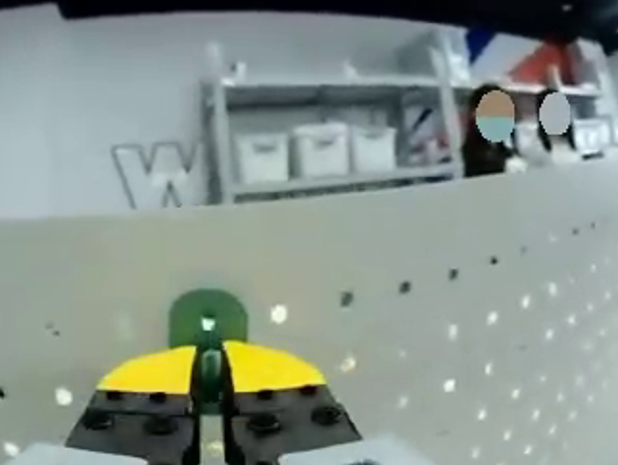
(1) depth check: the green hook at [206, 319] vs the surface at [25, 106], which is farther
Use a full sentence.
Solution: Comparing the surface at [25, 106] and the green hook at [206, 319], the more distant object is the surface at [25, 106].
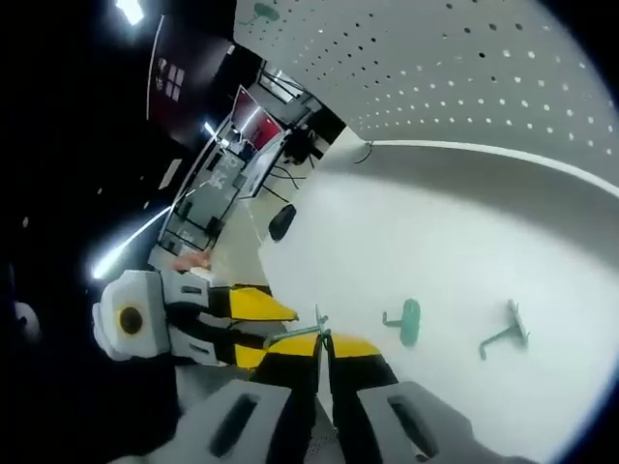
(2) depth check: the white table at [464, 242] vs the surface at [245, 236], which is farther
Use a full sentence.
Solution: Comparing the surface at [245, 236] and the white table at [464, 242], the more distant object is the surface at [245, 236].
